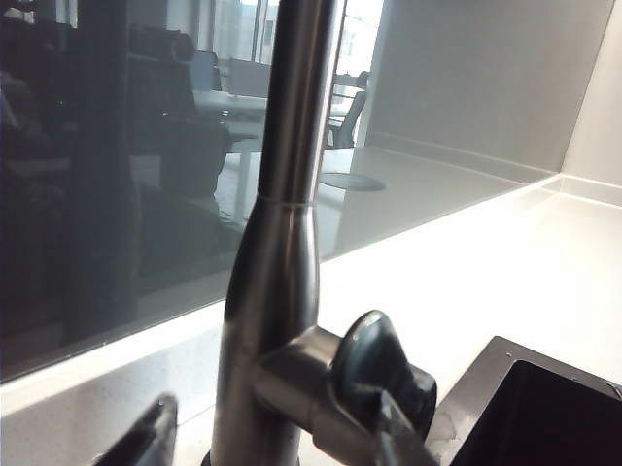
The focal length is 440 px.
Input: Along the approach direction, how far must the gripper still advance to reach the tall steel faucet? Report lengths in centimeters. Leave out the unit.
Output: 5.3
